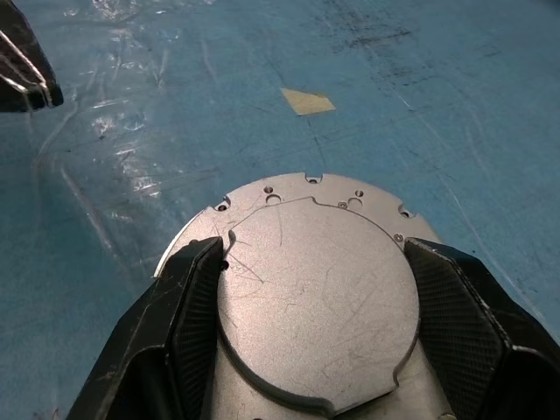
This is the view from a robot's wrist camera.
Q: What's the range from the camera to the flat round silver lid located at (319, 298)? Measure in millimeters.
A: 87 millimeters.
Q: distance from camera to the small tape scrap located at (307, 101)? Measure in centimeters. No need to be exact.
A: 20 centimeters.
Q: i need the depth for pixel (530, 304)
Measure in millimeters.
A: 136 millimeters.
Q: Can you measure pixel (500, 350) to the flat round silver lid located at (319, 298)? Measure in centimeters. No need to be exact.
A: 4 centimeters.
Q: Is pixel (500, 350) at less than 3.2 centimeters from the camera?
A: No.
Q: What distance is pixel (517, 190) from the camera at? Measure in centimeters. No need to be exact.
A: 17 centimeters.
